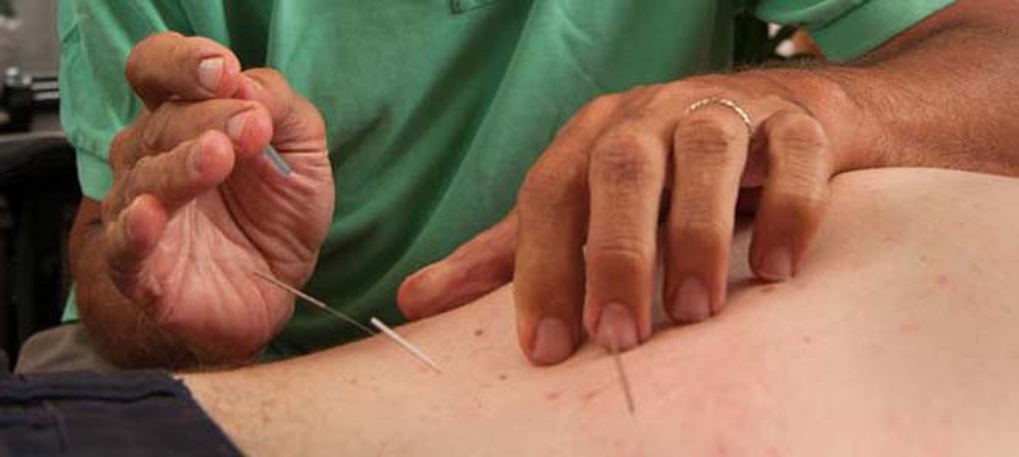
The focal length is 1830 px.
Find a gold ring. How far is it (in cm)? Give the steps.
Location: (727, 105)
Edge pixels: (697, 102), (752, 124)
Span in the image = √((752 − 697)² + (124 − 102)²) = 59 px
Actual span ≈ 1.9 cm
Depth = focal length × actual span ÷ span in the image = 1830 × 1.9 ÷ 59 = 58.9 cm
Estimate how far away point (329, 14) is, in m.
0.866
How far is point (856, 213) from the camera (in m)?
0.586
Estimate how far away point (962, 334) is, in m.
0.536
